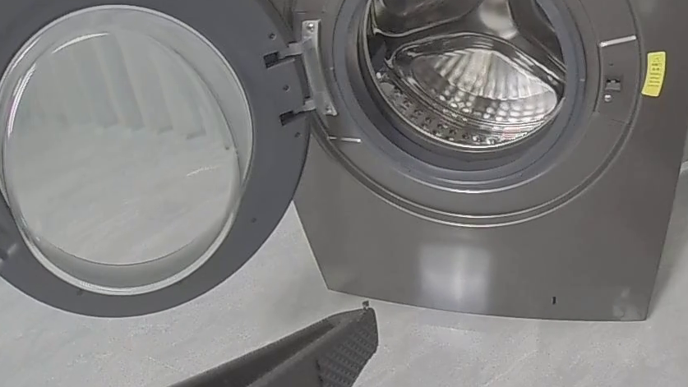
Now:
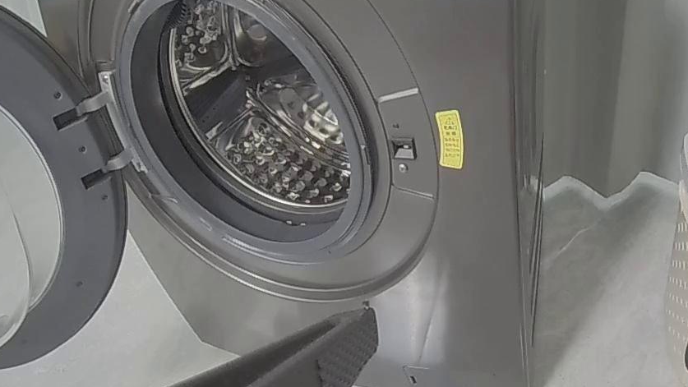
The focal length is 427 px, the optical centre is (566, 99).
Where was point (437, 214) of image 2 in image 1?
[626, 138]
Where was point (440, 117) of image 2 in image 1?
[651, 57]
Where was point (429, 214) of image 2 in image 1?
[619, 137]
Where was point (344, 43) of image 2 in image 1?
[583, 1]
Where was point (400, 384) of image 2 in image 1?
[539, 307]
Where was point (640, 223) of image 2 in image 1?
out of view
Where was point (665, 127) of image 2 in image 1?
out of view
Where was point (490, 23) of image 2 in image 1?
out of view
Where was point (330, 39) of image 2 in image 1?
out of view
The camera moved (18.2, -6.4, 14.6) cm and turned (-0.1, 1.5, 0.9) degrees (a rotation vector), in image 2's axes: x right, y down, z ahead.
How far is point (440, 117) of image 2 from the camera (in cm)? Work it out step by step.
Same point in image 1: (651, 57)
Lens distortion: small
With the camera's turn undone = (651, 57) rotated by (0.1, -1.5, -0.9) degrees = (639, 55)
Shift in x = 639 - 440 = 199 px
Pixels from centre = 639 - 566 = 73 px
Depth = (focal length · move right - pixels from centre · move ahead) / shift = (427 · 18.2 - 73 · 14.6) / 199 = (7771.4 - 1065.8) / 199 = 6705.6 / 199 = 33.7 cm
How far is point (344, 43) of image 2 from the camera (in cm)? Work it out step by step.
Same point in image 1: (583, 1)
Lens distortion: too large to triangulate
Depth by eye ≈ 31.7 cm
